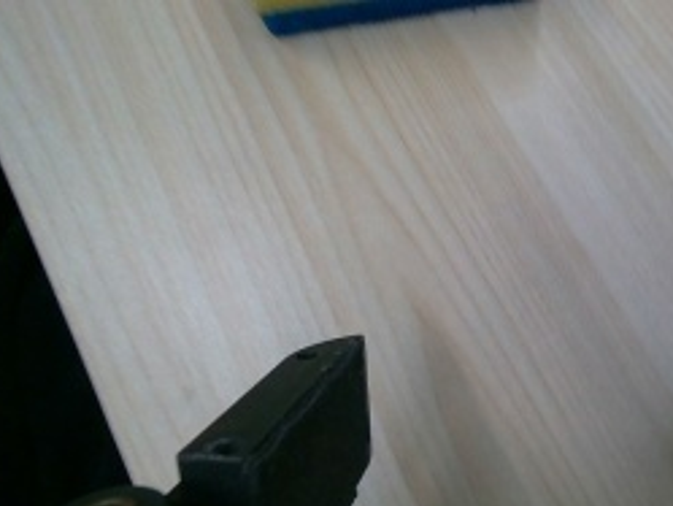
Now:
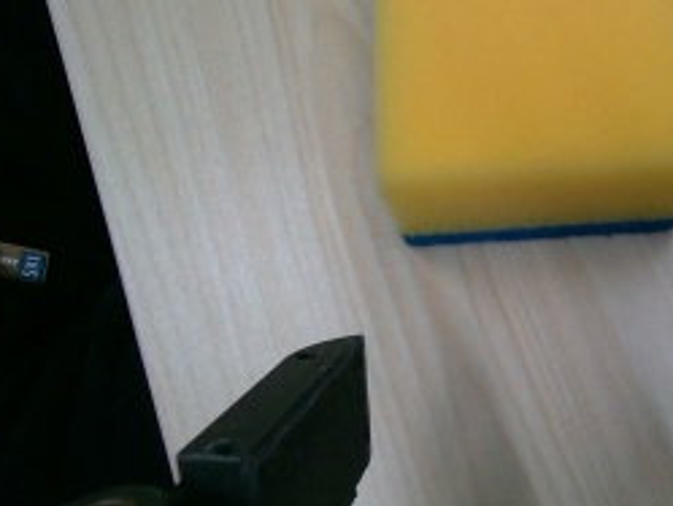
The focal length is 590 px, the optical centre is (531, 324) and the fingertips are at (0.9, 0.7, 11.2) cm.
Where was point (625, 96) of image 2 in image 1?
out of view
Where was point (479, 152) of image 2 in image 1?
out of view
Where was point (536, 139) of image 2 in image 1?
out of view
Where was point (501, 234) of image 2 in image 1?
[363, 10]
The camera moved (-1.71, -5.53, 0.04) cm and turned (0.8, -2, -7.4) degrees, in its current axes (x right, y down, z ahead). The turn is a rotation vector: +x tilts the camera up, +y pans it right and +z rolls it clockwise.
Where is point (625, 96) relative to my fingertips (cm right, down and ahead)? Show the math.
Same point in image 1: out of view, so can't triangulate
Estimated depth ≈ 12.1 cm
Right of the camera = (x - centre x) × depth / focal length = (625 - 531) × 12.1 / 590 = 1.9 cm
Down from the camera = (y - centre y) × depth / focal length = (96 - 324) × 12.1 / 590 = -4.7 cm
From the fingertips = (right, down, depth) - fingertips = (1.9, -4.7, 12.1) - (0.9, 0.7, 11.2) = (1.0, -5.4, 0.9) cm
Is that point where the fingertips would close? no
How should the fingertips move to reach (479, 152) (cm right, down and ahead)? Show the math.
Same point in image 1: out of view, so can't triangulate
Estimated depth ≈ 11.7 cm
Right of the camera = (x - centre x) × depth / focal length = (479 - 531) × 11.7 / 590 = -1.0 cm
Down from the camera = (y - centre y) × depth / focal length = (152 - 324) × 11.7 / 590 = -3.4 cm
From the fingertips = (right, down, depth) - fingertips = (-1.0, -3.4, 11.7) - (0.9, 0.7, 11.2) = (-1.9, -4.1, 0.5) cm
Is that point where the fingertips would close? no
